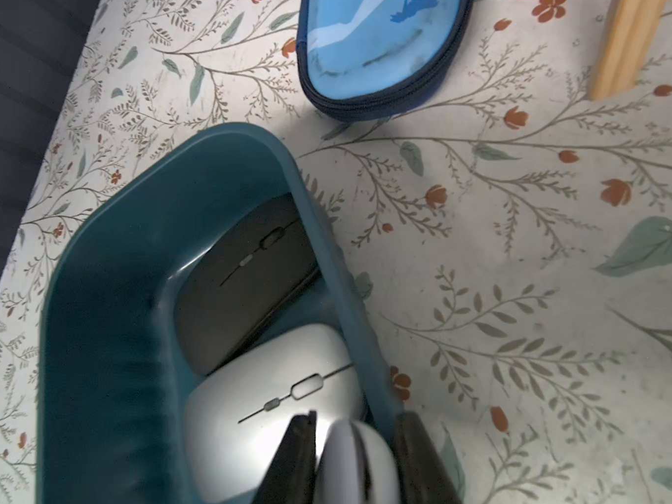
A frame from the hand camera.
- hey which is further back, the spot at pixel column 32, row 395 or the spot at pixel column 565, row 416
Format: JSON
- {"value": "spot at pixel column 32, row 395"}
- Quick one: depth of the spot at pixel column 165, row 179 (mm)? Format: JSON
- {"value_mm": 182}
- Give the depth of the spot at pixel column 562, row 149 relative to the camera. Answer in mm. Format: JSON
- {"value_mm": 151}
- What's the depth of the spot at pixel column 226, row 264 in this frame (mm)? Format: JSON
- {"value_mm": 200}
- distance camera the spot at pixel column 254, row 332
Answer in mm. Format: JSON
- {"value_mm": 186}
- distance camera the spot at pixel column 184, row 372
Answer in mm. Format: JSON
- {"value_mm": 214}
